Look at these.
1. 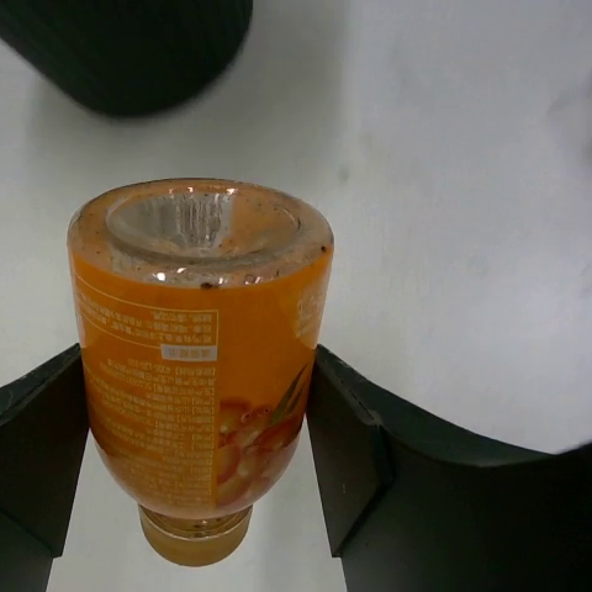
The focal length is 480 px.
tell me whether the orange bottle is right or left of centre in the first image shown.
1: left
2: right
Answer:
1
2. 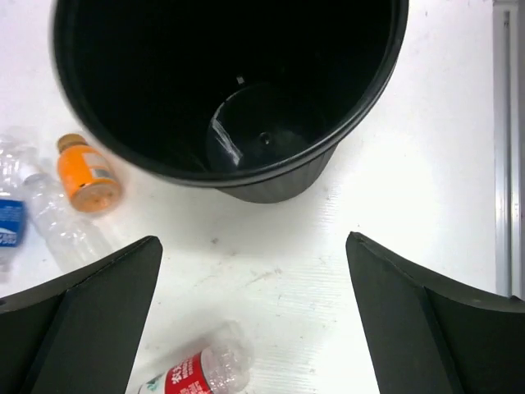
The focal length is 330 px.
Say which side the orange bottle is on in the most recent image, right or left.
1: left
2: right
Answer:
1
